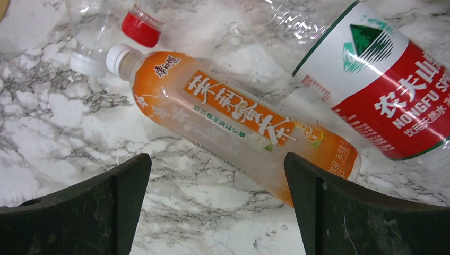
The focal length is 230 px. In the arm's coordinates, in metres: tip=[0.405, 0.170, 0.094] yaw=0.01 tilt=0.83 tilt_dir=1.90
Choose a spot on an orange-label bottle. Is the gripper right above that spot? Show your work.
Orange-label bottle: at (233, 124)
Spot straight below the gripper: (224, 152)
Gap right in the picture ≈ 0.007 m
Gap up in the picture ≈ 0.021 m
Picture right, in the arm's axes = (cos(yaw), sin(yaw)) = (cos(0.01), sin(0.01)) = (1.000, 0.010)
Picture up, in the arm's axes = (-sin(yaw), cos(yaw)) = (-0.010, 1.000)
Move = gap right × picture right + gap up × picture up = 0.007 × (1.000, 0.010) + 0.021 × (-0.010, 1.000) = (0.007, 0.021) m
Goal = tip + move = (0.405, 0.170) + (0.007, 0.021) = (0.412, 0.191) m
Distance to move = √(0.007² + 0.021²) = 0.022 m
Lined up (within 0.02 m)? 0.022 ≥ 0.02, so no
